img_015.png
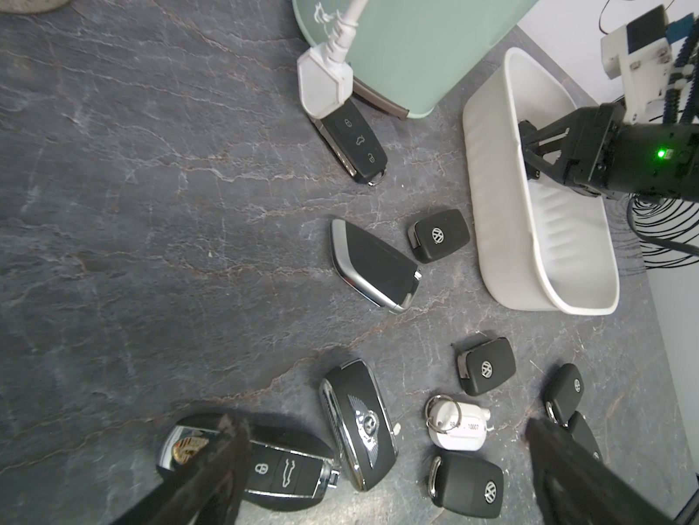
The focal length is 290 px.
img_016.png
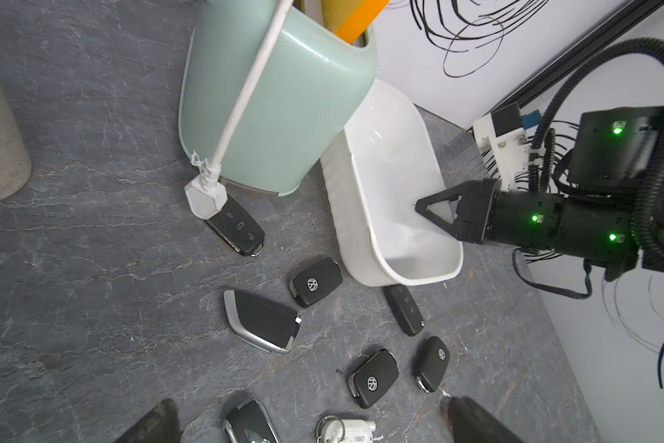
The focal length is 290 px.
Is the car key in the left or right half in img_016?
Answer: Left.
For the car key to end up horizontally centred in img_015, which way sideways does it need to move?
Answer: Left.
